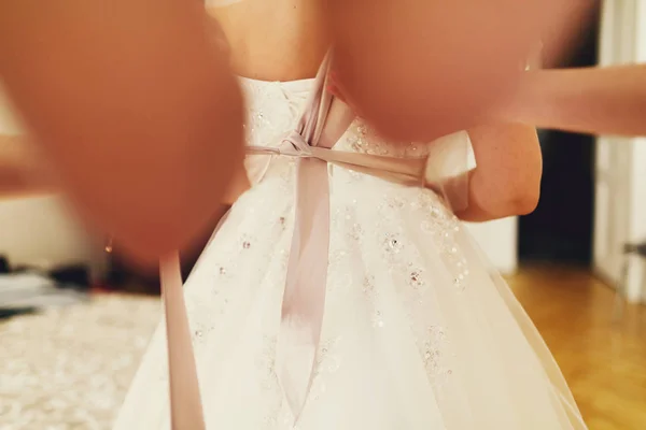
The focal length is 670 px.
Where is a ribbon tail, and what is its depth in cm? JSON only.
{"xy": [305, 284], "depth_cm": 79.6}
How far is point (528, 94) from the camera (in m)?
0.580
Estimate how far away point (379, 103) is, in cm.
57.5
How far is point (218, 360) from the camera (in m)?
0.992
